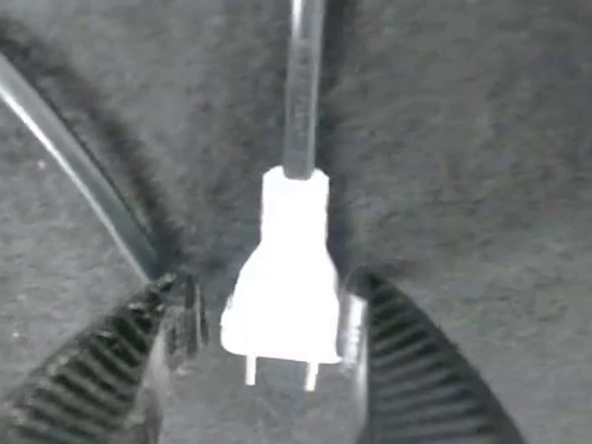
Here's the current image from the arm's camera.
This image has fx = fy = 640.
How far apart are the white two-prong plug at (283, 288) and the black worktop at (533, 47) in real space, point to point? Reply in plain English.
distance from the white two-prong plug at (283, 288) to the black worktop at (533, 47) is roughly 2.2 in
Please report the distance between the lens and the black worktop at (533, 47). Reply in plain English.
The black worktop at (533, 47) lies at roughly 4.0 in from the camera.
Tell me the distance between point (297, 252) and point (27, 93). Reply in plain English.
As the crow flies, point (297, 252) to point (27, 93) is 2.0 in.
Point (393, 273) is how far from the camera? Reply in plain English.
In this image, the depth of point (393, 273) is roughly 5.0 in.
